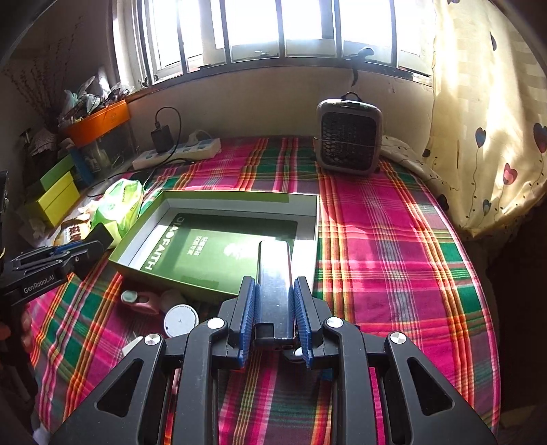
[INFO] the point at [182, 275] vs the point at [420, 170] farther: The point at [420, 170]
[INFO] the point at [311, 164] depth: 0.398 metres
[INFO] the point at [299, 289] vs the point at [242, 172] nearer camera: The point at [299, 289]
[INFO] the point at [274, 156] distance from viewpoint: 0.435 metres
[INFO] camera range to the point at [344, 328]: 0.072 metres
